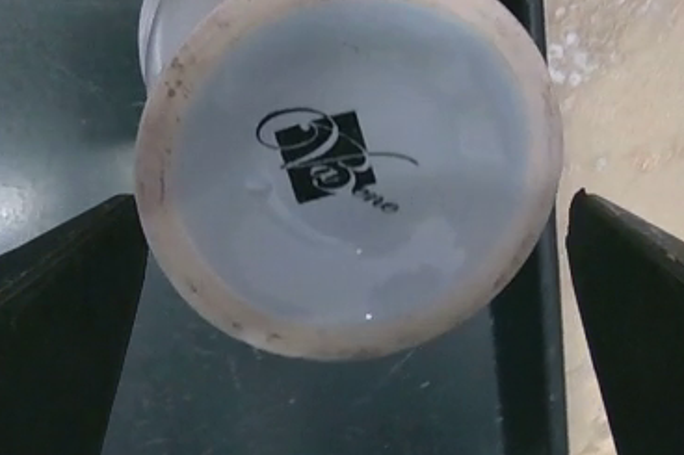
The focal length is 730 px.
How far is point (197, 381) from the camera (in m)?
0.226
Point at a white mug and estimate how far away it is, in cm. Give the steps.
Position in the image: (350, 138)
Endpoints: (142, 119), (558, 119)
Span in the image = 558 − 142 = 416 px
Actual span ≈ 6.2 cm
Depth = focal length × actual span ÷ span in the image = 730 × 6.2 ÷ 416 = 10.9 cm
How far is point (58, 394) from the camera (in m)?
0.106
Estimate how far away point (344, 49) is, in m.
0.107
